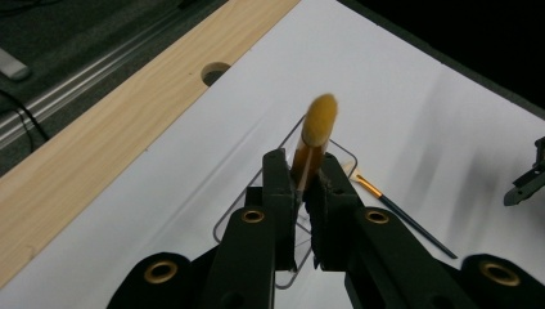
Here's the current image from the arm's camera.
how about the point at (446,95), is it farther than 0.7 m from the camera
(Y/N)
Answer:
N
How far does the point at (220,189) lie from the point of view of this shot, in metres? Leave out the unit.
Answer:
0.300
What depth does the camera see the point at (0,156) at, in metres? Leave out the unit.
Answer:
0.965
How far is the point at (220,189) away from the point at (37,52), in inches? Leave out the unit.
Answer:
50.8
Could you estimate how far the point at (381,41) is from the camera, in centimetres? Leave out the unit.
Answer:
45.0
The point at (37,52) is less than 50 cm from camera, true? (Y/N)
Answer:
N
